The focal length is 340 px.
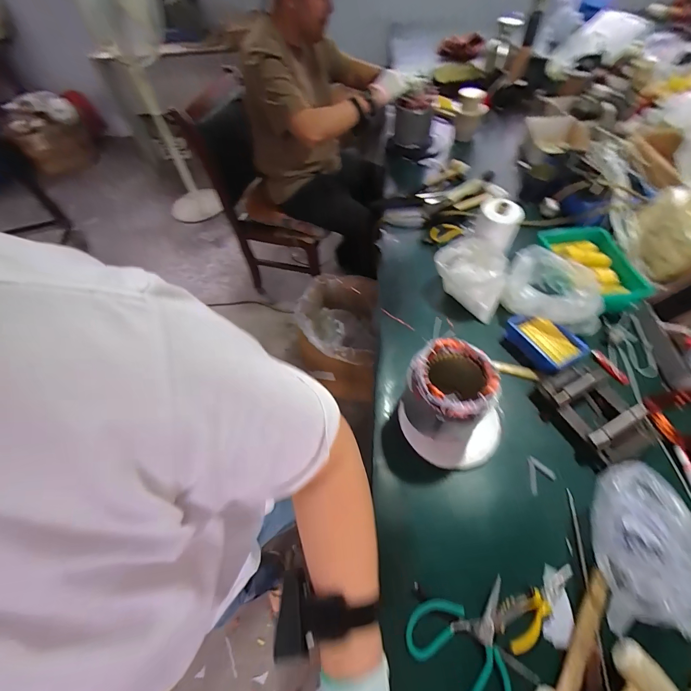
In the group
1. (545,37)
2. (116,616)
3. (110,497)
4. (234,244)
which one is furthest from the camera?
(234,244)

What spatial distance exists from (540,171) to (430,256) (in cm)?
46.3

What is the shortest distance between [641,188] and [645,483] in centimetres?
87.4

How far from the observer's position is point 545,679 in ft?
1.58

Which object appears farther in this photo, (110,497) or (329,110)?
(329,110)

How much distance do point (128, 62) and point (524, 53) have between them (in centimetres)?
211.3

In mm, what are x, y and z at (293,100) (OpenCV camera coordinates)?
(-167, -791, 1086)

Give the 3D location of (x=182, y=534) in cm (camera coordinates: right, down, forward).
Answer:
(-9.1, 10.5, 18.8)

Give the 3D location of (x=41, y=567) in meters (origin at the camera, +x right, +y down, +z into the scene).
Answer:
(-0.120, 0.088, 0.133)

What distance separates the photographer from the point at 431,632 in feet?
1.71

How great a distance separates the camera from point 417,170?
50.82 inches

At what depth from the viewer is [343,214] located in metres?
1.50

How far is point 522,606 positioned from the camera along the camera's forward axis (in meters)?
0.52

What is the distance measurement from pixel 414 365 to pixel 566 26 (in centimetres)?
191.6

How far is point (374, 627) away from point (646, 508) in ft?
1.69

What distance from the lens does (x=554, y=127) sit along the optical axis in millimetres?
1228

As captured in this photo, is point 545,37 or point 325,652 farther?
point 545,37

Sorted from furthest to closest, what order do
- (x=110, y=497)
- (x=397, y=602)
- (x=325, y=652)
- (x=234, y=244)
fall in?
(x=234, y=244) → (x=397, y=602) → (x=325, y=652) → (x=110, y=497)

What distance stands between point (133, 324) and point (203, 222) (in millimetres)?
2734

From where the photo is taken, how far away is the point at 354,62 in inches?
52.57

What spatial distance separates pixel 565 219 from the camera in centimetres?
101.1

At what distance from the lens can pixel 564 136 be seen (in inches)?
48.31
